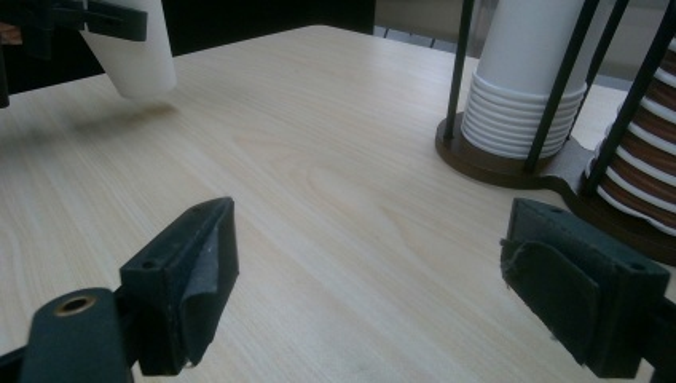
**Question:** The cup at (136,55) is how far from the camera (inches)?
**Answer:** approx. 11.8 in

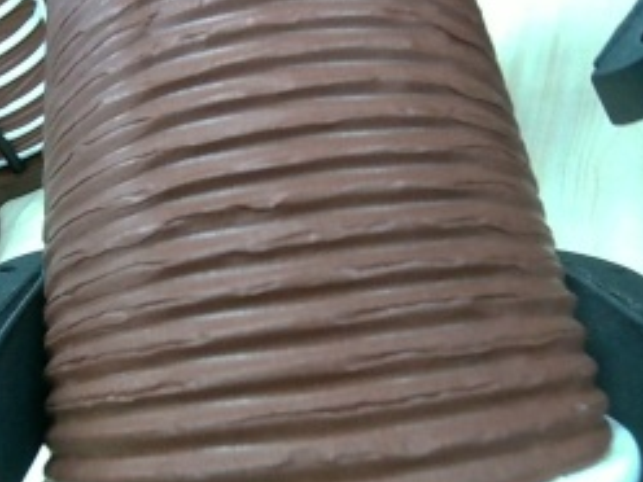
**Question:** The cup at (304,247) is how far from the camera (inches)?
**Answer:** approx. 2.2 in

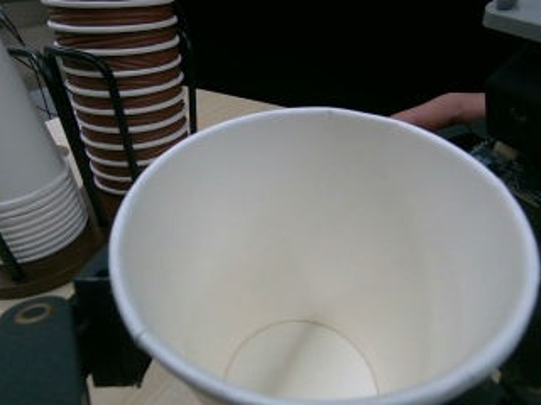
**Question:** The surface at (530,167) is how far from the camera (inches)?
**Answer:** approx. 4.9 in

